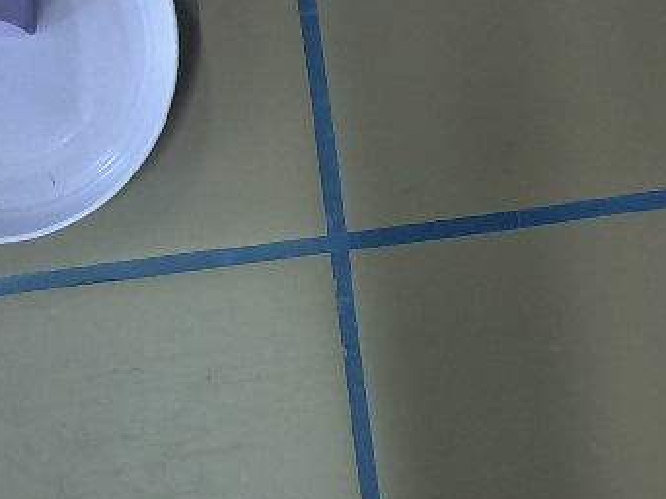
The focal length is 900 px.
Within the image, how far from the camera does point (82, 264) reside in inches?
19.20

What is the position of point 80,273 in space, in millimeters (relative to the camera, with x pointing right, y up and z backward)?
(-135, -13, -488)

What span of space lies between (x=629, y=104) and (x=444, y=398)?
0.187 metres

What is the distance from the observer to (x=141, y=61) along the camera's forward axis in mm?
466

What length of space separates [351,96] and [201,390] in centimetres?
17.9

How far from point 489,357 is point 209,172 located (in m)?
0.181

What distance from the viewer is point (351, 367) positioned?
1.615 feet

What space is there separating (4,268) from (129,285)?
0.218ft

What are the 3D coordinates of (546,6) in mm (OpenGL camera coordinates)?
(112, 127, -465)

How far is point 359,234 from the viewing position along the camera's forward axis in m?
0.483

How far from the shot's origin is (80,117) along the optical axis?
1.558 feet

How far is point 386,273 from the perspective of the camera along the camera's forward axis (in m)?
0.485

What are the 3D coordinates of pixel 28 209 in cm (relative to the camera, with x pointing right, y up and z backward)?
(-15.8, 2.1, -47.5)

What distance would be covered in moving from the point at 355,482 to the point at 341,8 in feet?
0.841

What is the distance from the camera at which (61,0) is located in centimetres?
46.8

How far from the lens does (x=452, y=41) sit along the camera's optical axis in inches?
18.45

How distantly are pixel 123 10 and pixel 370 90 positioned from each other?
13.3 cm

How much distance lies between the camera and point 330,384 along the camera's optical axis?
1.620 ft

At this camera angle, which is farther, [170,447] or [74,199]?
[170,447]
